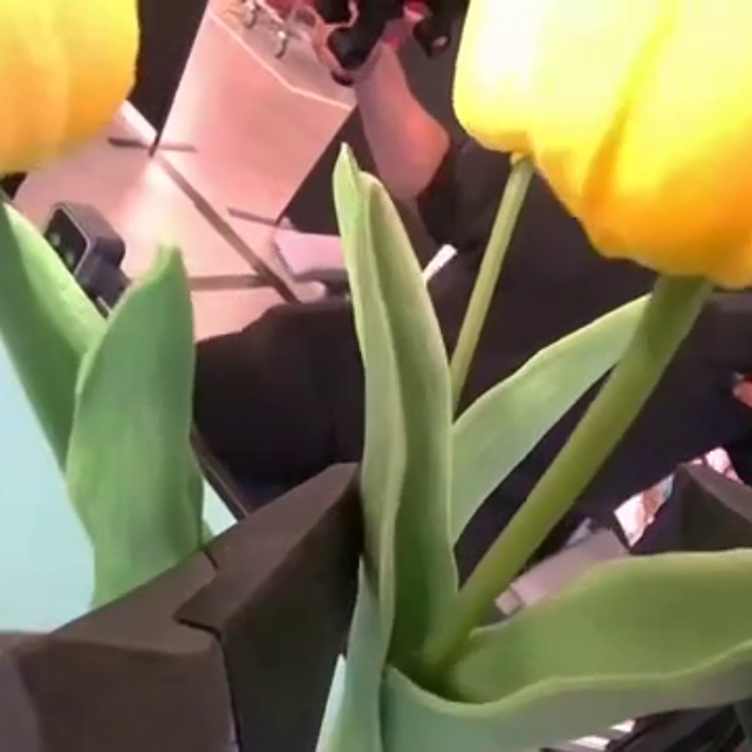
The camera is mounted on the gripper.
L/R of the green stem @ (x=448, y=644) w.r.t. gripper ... left
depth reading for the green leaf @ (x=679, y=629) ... 8 centimetres
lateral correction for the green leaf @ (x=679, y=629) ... right
